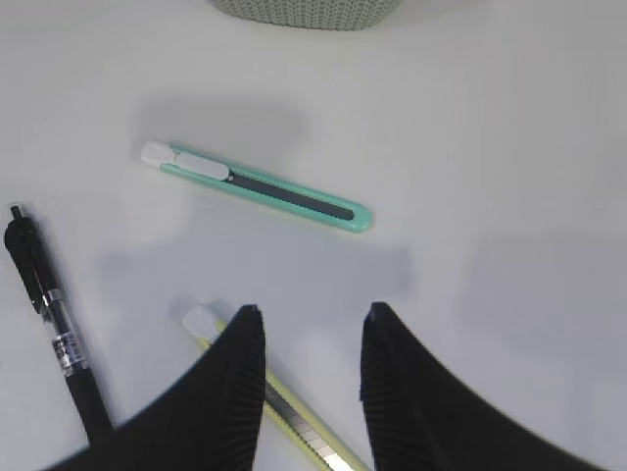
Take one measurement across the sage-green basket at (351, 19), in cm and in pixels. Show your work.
Physical size ≈ 9.1 cm
Edge pixels: (232, 15), (386, 15)
Apparent size = 386 − 232 = 154 px
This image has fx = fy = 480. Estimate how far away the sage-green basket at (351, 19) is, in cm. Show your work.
Distance = focal length × physical size ÷ apparent size = 480 × 9.1 ÷ 154 = 28.4 cm
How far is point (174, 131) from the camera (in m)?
0.275
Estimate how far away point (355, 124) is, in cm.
27.9
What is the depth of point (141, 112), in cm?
27.8
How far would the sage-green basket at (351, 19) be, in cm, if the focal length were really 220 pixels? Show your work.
Distance = focal length × physical size ÷ apparent size = 220 × 9.1 ÷ 154 = 13.0 cm
